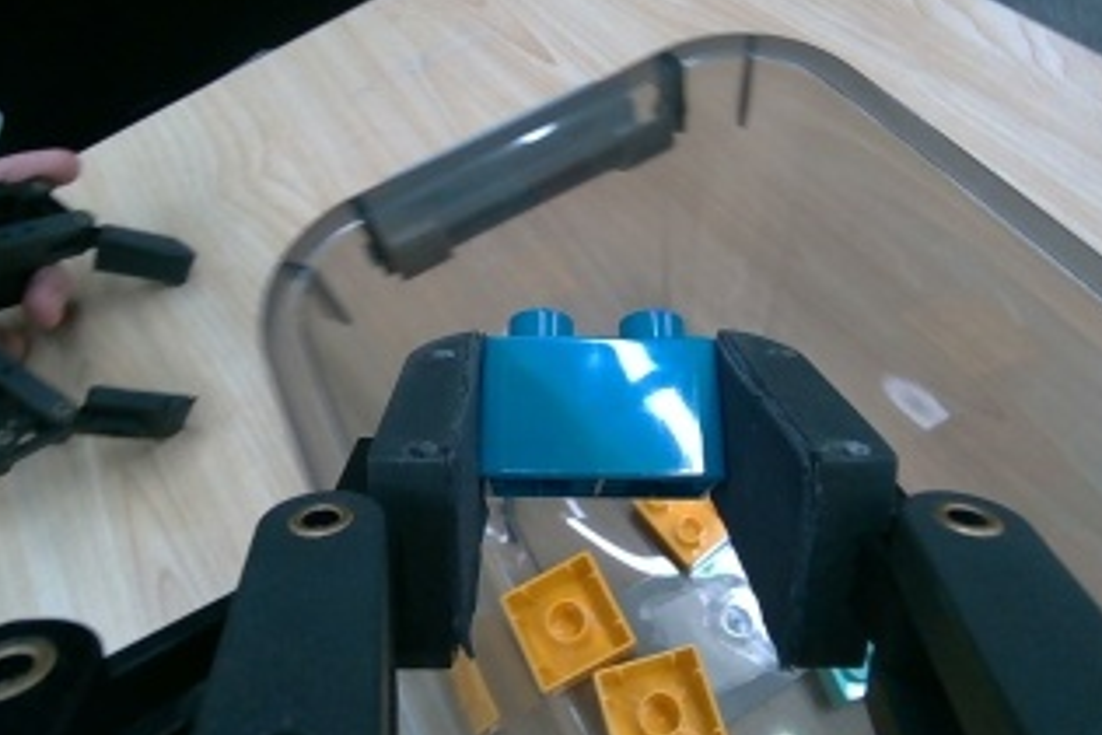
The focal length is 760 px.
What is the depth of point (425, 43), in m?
0.430
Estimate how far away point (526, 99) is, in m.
0.395
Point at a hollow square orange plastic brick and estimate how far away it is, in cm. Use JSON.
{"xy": [561, 610], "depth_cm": 23.8}
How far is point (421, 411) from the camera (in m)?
0.080
